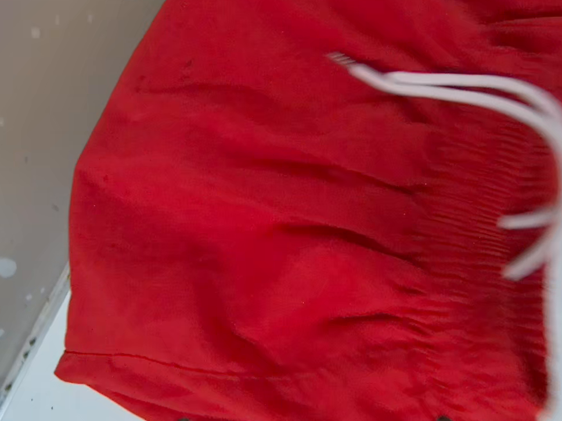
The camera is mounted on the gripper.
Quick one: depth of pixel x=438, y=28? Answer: 0.185m
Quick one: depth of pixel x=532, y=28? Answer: 0.202m
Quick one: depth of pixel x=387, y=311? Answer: 0.179m
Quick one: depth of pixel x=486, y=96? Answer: 0.168m
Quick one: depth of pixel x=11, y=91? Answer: 0.320m
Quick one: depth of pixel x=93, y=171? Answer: 0.232m
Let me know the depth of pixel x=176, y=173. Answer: 0.208m
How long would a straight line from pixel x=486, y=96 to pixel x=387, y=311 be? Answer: 0.101m
